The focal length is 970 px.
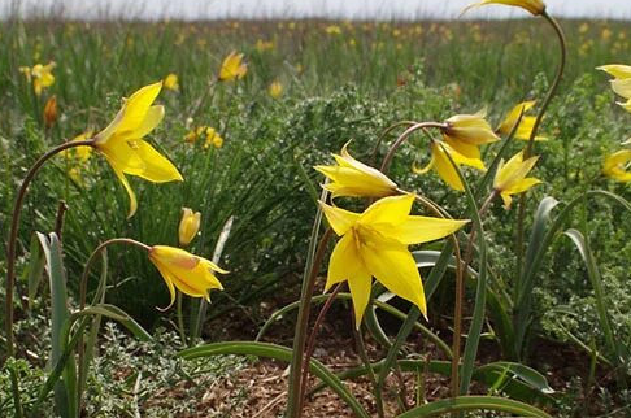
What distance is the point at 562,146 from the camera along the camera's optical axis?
2566mm

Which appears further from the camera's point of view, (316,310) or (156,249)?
(316,310)

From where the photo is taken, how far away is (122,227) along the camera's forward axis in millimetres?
2449

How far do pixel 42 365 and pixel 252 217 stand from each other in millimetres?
789

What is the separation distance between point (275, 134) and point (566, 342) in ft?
3.42

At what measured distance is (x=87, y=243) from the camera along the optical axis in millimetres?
2452

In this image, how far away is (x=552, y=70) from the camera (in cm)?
725

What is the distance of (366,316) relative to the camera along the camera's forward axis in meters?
1.97

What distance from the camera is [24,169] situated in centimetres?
281

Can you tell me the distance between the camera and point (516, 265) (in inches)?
84.5

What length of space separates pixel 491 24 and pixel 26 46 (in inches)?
415

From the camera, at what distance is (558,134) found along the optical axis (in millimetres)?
2683

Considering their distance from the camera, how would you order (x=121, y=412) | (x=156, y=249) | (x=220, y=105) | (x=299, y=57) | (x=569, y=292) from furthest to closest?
(x=299, y=57), (x=220, y=105), (x=569, y=292), (x=121, y=412), (x=156, y=249)

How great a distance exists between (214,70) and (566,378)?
3184 millimetres

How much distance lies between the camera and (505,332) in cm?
207

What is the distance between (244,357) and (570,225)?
3.38ft

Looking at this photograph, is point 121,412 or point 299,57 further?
point 299,57

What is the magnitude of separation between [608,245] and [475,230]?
834mm

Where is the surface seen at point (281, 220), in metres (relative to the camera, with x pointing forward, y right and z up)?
(2.57, -0.09, -0.03)

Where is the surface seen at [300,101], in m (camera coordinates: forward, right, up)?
(2.92, -0.04, 0.32)

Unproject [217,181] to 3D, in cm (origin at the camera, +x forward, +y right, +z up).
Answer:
(261, -26, 7)

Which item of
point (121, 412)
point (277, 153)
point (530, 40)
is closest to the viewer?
point (121, 412)

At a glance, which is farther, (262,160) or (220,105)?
(220,105)
